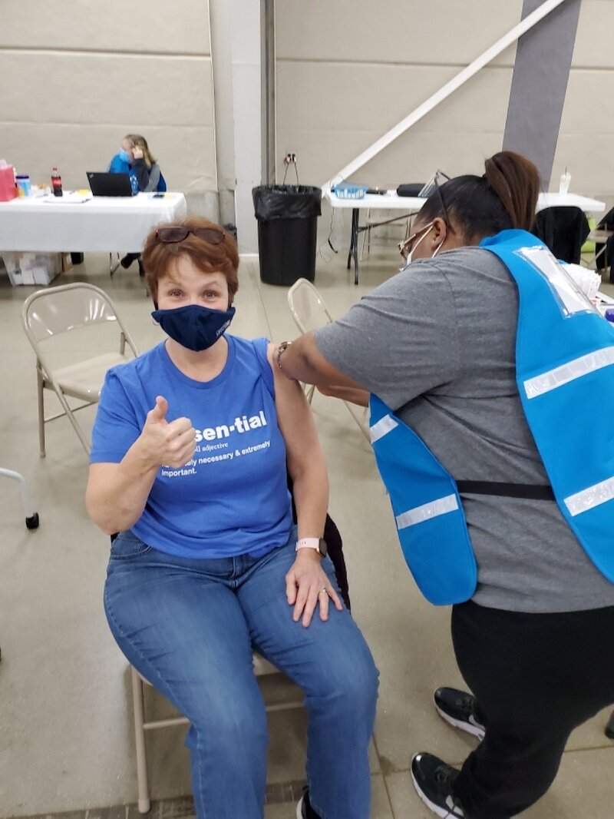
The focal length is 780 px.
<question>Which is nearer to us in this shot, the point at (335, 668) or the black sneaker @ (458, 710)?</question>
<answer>Pretty sure it's the point at (335, 668).</answer>
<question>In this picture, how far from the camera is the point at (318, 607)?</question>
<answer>I'd say 1.82 m.</answer>
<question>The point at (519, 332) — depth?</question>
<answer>The depth is 1.61 m.</answer>
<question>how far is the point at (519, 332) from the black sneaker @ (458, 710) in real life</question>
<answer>Around 1.08 m.</answer>
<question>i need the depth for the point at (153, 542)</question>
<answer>Close to 1.87 m.</answer>
